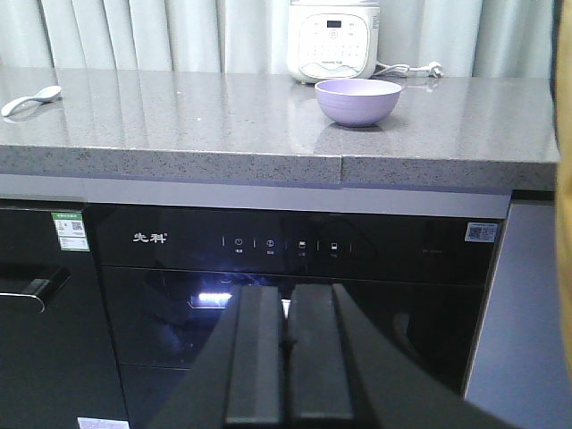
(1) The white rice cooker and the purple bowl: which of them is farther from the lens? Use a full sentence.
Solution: Seen from the camera, of the white rice cooker and the purple bowl the further one is the white rice cooker.
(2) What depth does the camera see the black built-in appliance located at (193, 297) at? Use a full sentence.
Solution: The black built-in appliance located at (193, 297) lies at roughly 71.1 cm from the camera.
